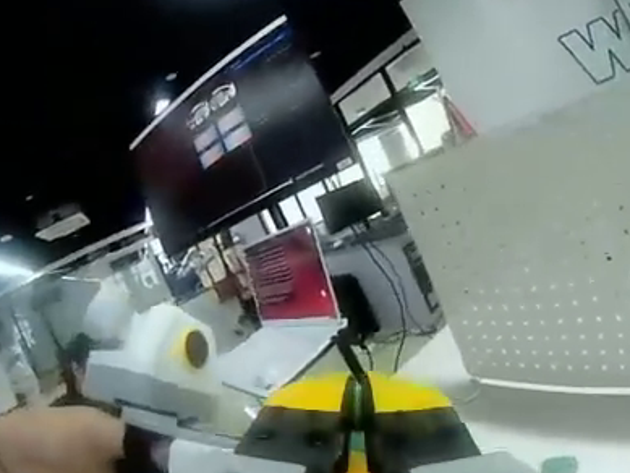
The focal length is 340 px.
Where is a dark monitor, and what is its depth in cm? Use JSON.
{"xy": [349, 206], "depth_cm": 303.0}
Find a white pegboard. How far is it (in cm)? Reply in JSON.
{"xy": [600, 263], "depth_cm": 29.7}
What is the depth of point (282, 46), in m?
0.64
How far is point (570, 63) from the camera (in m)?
2.07
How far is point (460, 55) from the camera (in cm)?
260.2
